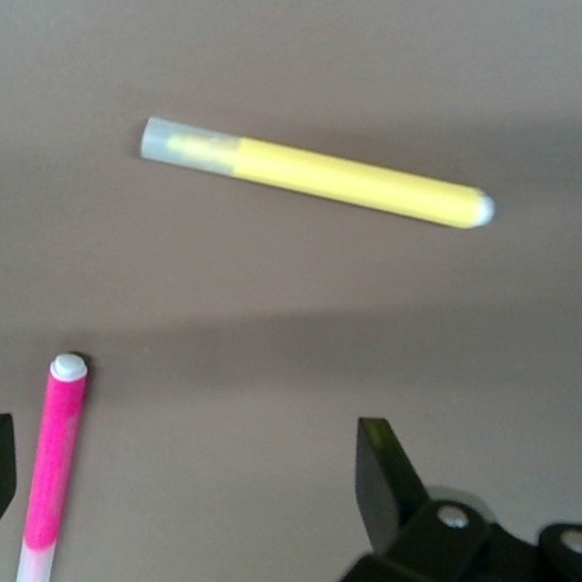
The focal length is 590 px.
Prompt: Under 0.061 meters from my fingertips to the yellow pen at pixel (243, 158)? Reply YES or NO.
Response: NO.

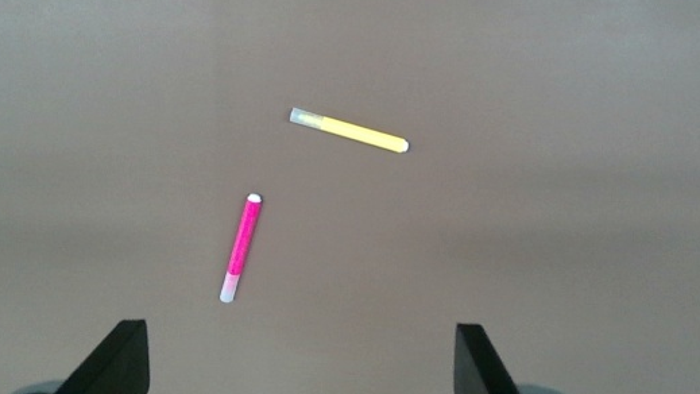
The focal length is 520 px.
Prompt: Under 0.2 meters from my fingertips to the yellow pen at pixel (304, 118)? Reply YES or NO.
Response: NO.

